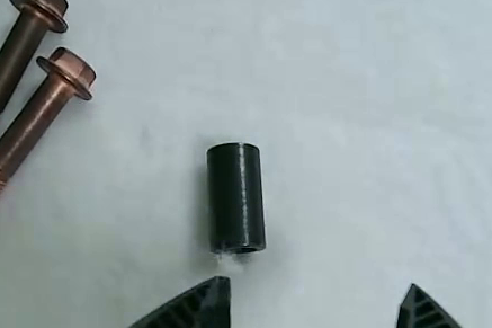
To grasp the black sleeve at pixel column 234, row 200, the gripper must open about 17 millimetres.
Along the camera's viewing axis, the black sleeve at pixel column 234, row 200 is 159 millimetres out.
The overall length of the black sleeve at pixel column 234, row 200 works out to 35 millimetres.
